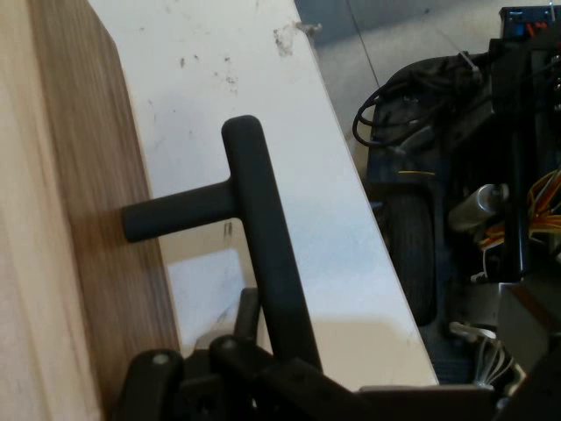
Operator: Looking at this photo, what's the depth of pixel (418, 380)? Reply in plain English.
Robot: Seen from the camera, pixel (418, 380) lies at a depth of 248 mm.
Operator: Can you tell how far pixel (242, 44) is from the camera? Reply in plain English.
Robot: Pixel (242, 44) sits 277 mm from the camera.
Operator: Could you check which is nearer to the camera, pixel (349, 224) or pixel (249, 160)? Reply in plain English.
Robot: Checking pixel (349, 224) against pixel (249, 160), the one with less depth is pixel (249, 160).
Operator: Estimate the camera's range to pixel (443, 237). Reply in plain English.
Robot: Judging by eye, pixel (443, 237) is 652 mm from the camera.
Operator: Which is at a greater distance from the camera, pixel (538, 103) or pixel (470, 17)? Reply in plain English.
Robot: Looking at pixel (538, 103) and pixel (470, 17), the one further back is pixel (470, 17).
Operator: What distance is there between pixel (249, 160) and pixel (349, 224)? Reply in plain English.
Robot: As the crow flies, pixel (249, 160) to pixel (349, 224) is 94 mm.
